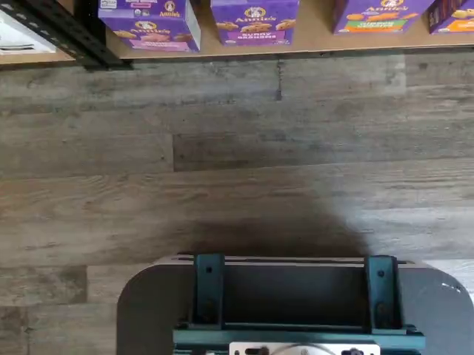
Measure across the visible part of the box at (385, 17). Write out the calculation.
Real size ≈ 14.7 cm
Endpoints: (335, 17), (420, 17)
Apparent size = 420 - 335 = 85 px
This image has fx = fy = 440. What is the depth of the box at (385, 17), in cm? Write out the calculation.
Distance = focal length · real size / apparent size = 440 · 14.7 / 85 = 76.1 cm
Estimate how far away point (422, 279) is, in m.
0.625
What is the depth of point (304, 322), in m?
0.627
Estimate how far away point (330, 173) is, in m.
0.953
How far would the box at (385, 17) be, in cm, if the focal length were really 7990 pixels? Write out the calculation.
Distance = focal length · real size / apparent size = 7990 · 14.7 / 85 = 1381.8 cm
